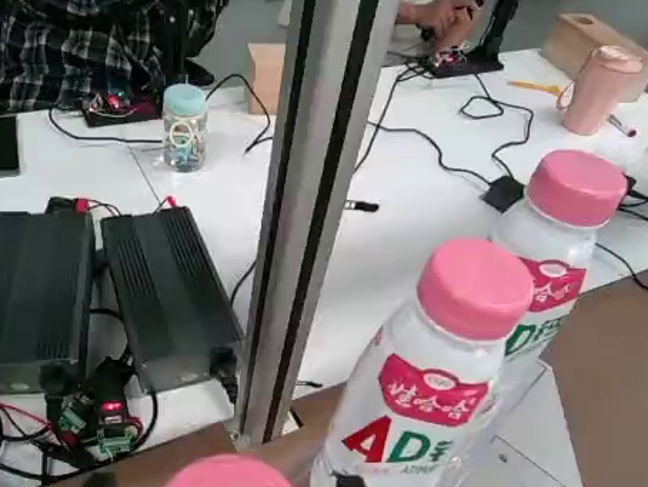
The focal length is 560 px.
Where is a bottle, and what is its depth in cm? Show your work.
Pixel: (424, 373)
Opposite edges: (362, 357), (473, 415)
Apparent span = sqrt((473 - 362)**2 + (415 - 357)**2) = 125 px
Real span ~ 5.3 cm
Depth = focal length * real span / apparent span = 560 * 5.3 / 125 = 23.7 cm
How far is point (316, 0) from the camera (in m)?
0.26
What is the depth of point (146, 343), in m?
0.59
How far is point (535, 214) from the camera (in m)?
0.27
